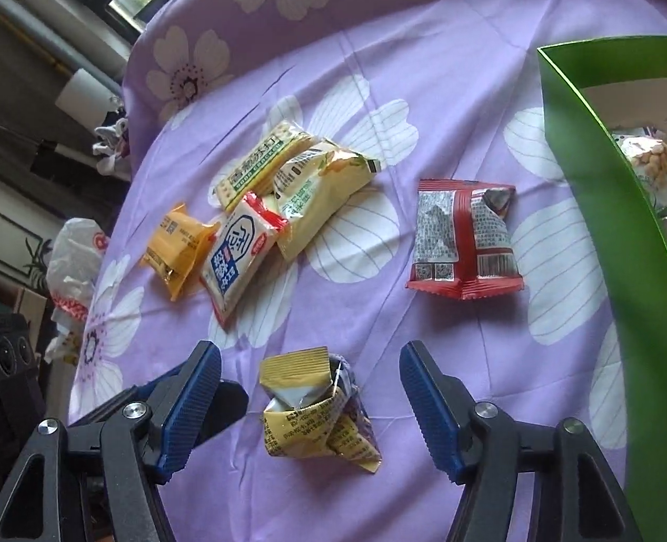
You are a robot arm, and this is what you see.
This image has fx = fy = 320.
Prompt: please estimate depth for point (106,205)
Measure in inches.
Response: 51.2 inches

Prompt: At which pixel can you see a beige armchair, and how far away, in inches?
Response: I'd need a view that shows the beige armchair, and this one doesn't.

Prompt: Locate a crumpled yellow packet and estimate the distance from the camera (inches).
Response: (315,414), 5.3 inches

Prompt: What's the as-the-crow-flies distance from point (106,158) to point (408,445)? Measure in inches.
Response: 29.8 inches

